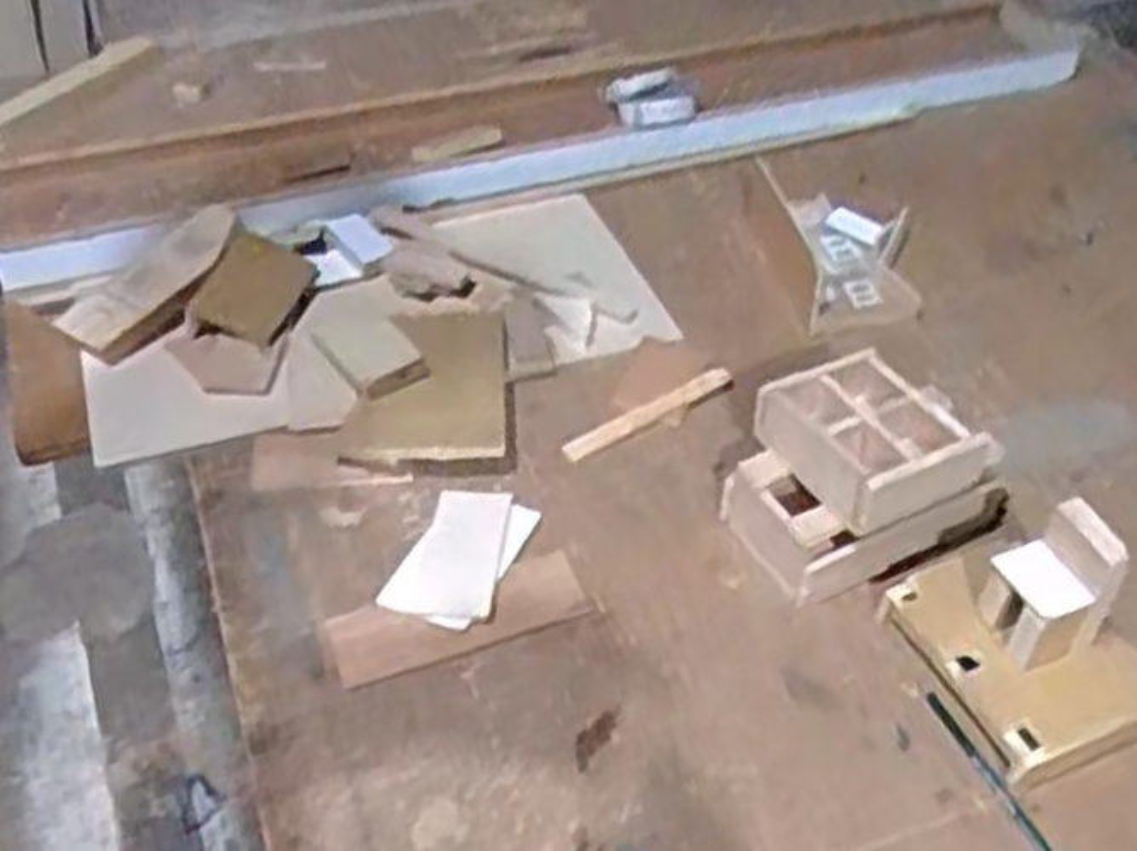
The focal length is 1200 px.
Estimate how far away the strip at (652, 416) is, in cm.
98.0
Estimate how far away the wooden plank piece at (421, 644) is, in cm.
84.0
